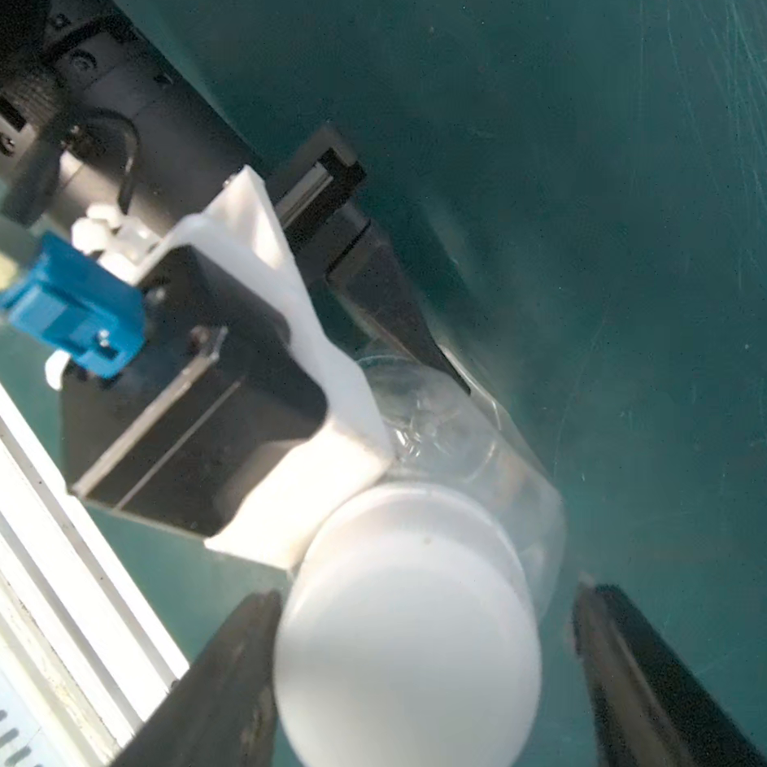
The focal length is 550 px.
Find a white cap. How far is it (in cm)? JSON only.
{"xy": [406, 662], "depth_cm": 8.0}
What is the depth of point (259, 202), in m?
0.12
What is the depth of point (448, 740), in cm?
8.0
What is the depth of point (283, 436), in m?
0.09
